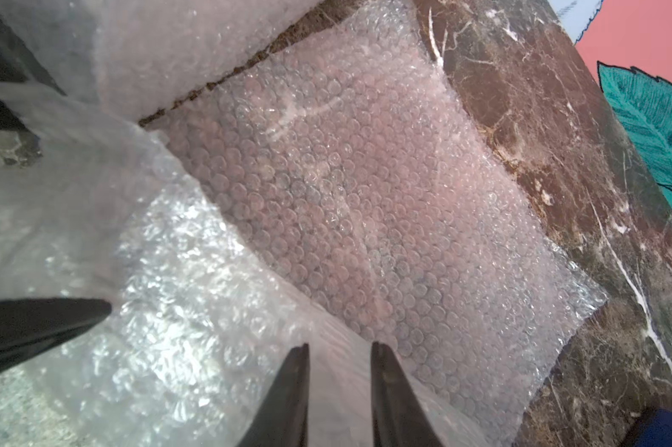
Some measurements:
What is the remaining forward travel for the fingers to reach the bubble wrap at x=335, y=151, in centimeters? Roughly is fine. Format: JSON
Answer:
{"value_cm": 13}
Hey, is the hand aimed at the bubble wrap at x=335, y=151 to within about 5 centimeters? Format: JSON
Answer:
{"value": true}
